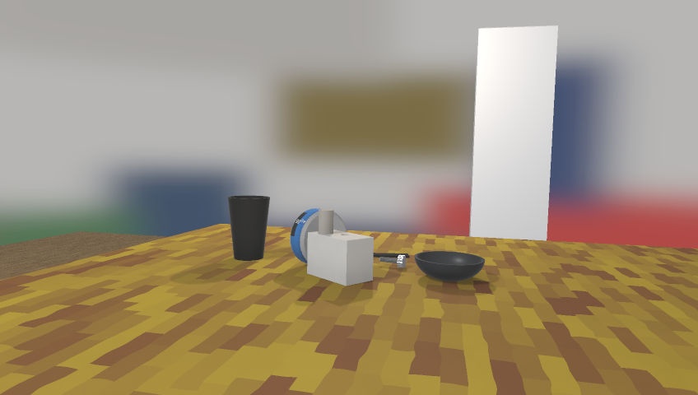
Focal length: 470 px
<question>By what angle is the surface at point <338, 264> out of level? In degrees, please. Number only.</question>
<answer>90</answer>
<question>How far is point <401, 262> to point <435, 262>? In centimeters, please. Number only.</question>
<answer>4.9</answer>
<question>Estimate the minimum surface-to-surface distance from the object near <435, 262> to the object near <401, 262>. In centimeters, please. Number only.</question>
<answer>2.9</answer>
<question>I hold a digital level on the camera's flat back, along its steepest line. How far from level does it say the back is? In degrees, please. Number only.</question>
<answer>86</answer>
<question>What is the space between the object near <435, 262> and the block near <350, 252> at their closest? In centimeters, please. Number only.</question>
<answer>6.1</answer>
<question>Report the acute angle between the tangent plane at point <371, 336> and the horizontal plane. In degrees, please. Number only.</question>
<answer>0</answer>
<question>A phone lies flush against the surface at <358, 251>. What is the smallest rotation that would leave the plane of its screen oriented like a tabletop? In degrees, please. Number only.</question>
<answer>90</answer>
